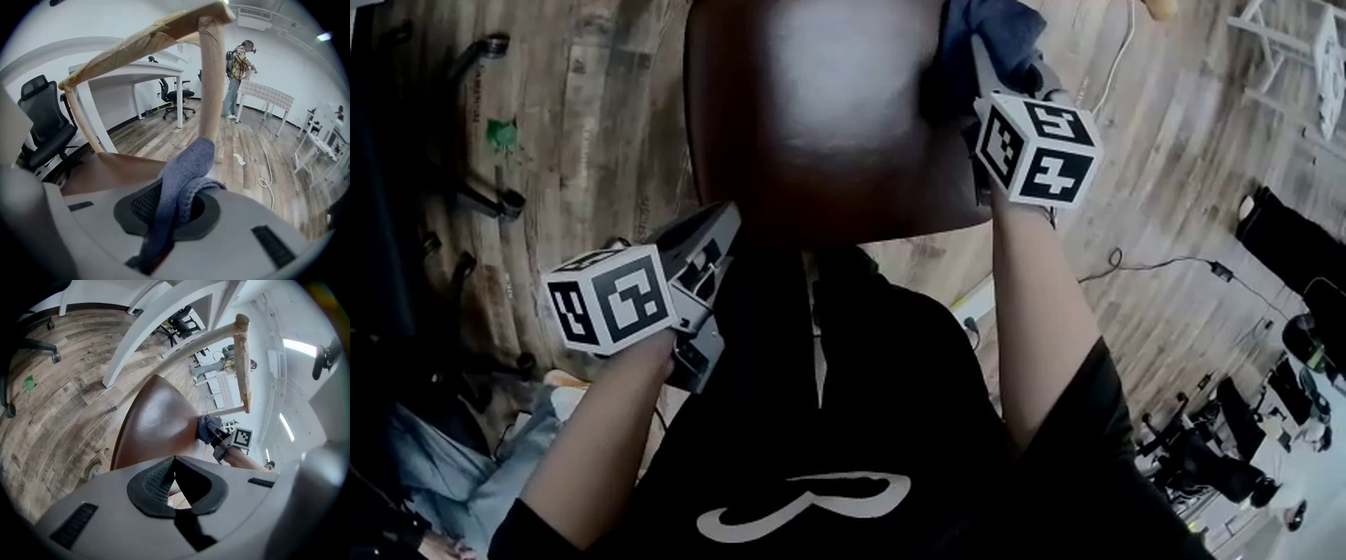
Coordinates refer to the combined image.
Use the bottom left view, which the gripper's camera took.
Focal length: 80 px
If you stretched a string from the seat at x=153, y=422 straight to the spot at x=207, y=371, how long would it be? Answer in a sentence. The real-world distance between the seat at x=153, y=422 and the spot at x=207, y=371 is approximately 2.03 m.
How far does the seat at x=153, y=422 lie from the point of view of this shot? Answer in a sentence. The camera sees the seat at x=153, y=422 at a depth of 0.18 m.
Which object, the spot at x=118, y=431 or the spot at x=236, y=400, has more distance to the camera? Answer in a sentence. In terms of distance to the camera, between the spot at x=118, y=431 and the spot at x=236, y=400 the larger belongs to the spot at x=236, y=400.
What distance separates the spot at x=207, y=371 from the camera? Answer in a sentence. The depth of the spot at x=207, y=371 is 1.68 m.
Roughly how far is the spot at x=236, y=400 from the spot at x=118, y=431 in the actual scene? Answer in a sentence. A straight line from the spot at x=236, y=400 to the spot at x=118, y=431 would be 4.23 m long.
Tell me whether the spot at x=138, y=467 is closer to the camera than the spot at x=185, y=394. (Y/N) Y
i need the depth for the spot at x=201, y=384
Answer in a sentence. From the lens, the spot at x=201, y=384 is about 2.47 m away.
